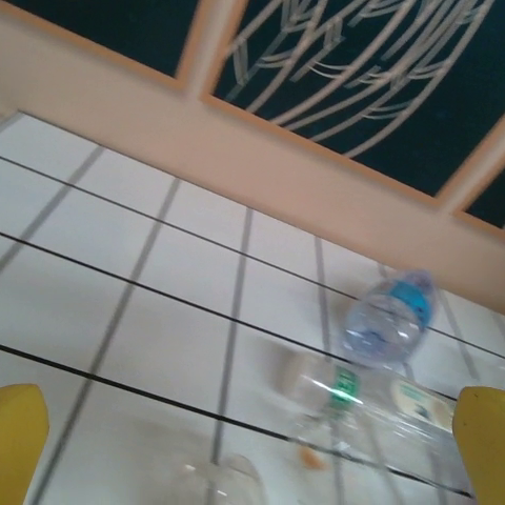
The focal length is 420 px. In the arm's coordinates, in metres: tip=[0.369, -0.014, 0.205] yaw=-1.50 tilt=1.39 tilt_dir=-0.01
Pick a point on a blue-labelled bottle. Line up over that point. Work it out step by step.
Blue-labelled bottle: at (388, 316)
Where the gripper would land: below the picture
Error right in the picture: about 0.190 m
Error up in the picture: about 0.211 m
Picture right, in the arm's axes = (cos(yaw), sin(yaw)) = (cos(-1.50), sin(-1.50)) = (0.071, -0.997)
Picture up, in the arm's axes = (-sin(yaw), cos(yaw)) = (0.997, 0.071)
Move = error right * picture right + error up * picture up = 0.190 * (0.071, -0.997) + 0.211 * (0.997, 0.071) = (0.224, -0.174) m
Target = tip + move = (0.369, -0.014) + (0.224, -0.174) = (0.593, -0.188) m
Length of the move = sqrt(0.224^2 + (-0.174)^2) = 0.284 m
Lined up before the move (within 0.02 m)? 0.284 >= 0.02, so no
